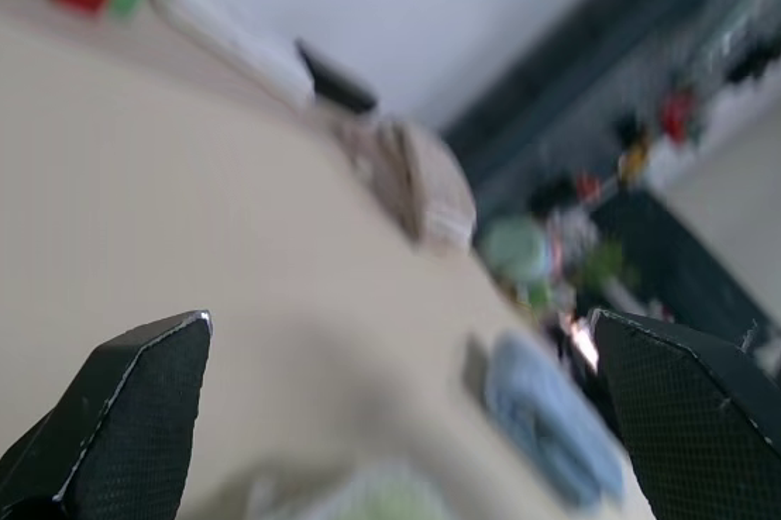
1. For this image, determine the depth of the cloth seen at (537, 406). In millimetres, please. No need to be exact.
476 mm
2. What's the span of the cloth seen at (537, 406) along its longest direction, in millimetres? No need to be exact.
155 mm
